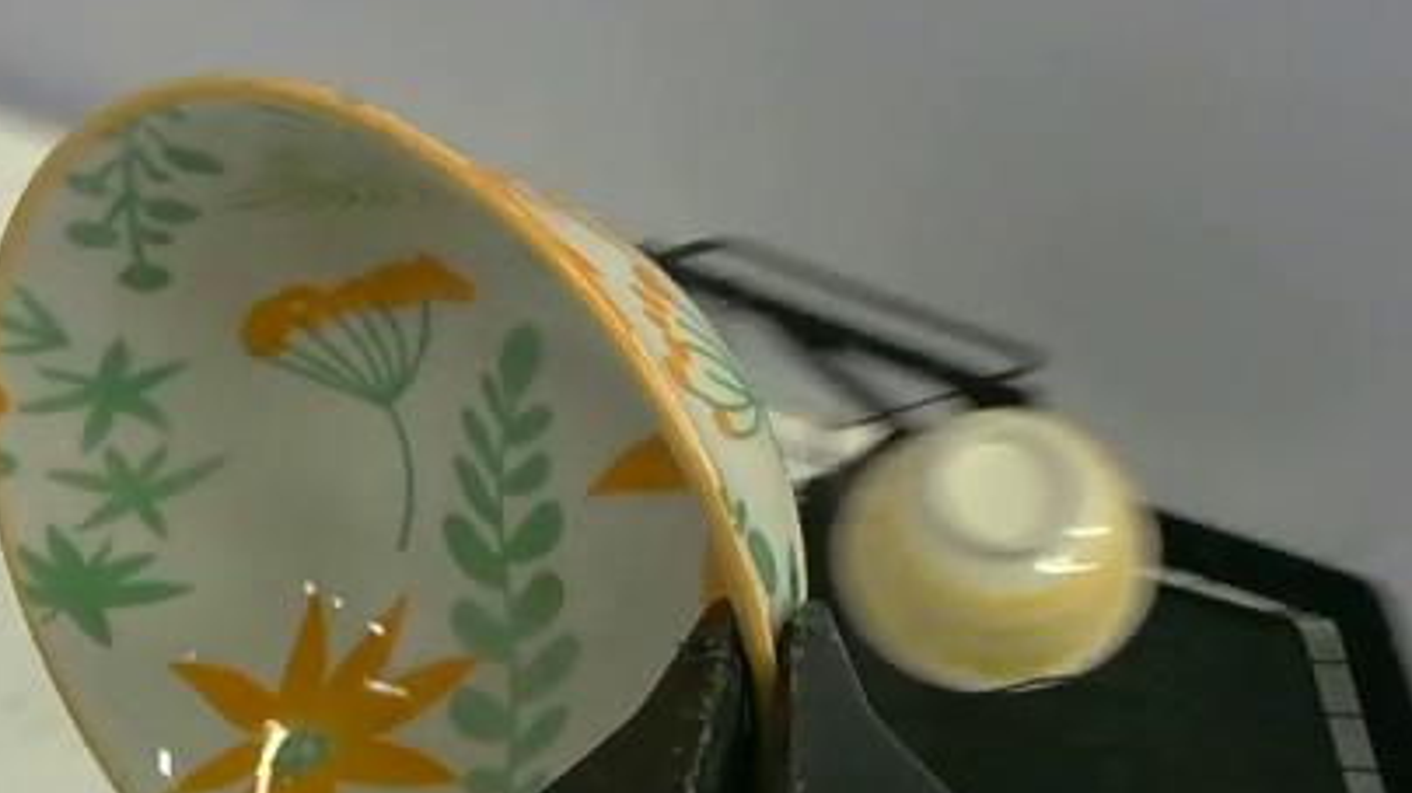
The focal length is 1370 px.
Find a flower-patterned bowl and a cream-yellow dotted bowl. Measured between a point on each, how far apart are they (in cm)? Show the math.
Flower-patterned bowl: at (379, 469), depth ≈ 19.2 cm
Cream-yellow dotted bowl: at (994, 539), depth ≈ 50.4 cm
Offset in the image plane ≈ 12.6 cm
Depth offset = 50.4 − 19.2 = 31.2 cm
Straight-line distance = √(offset in the image plane² + depth offset²) = √(12.6² + 31.2²) = 33.6 cm
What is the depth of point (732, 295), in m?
0.504
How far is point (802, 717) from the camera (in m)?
0.107
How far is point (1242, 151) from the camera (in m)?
0.633
